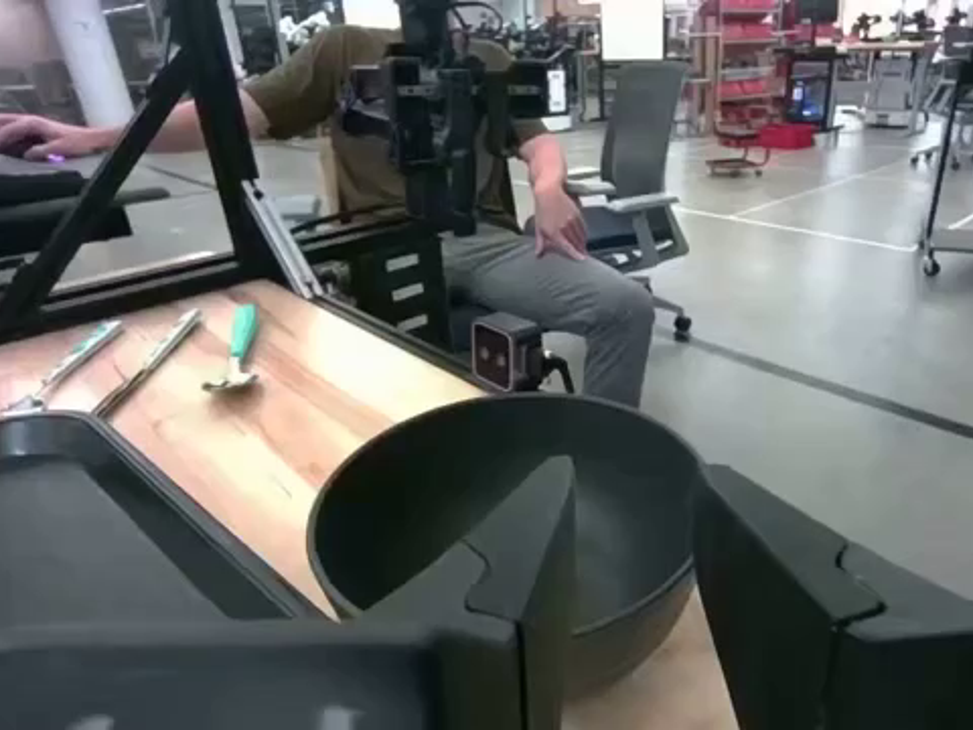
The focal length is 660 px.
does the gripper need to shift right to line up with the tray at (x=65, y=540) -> No.
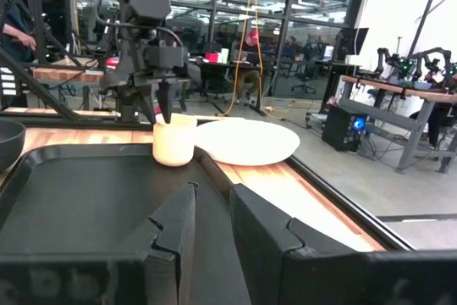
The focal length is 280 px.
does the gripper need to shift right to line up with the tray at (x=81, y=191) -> No.
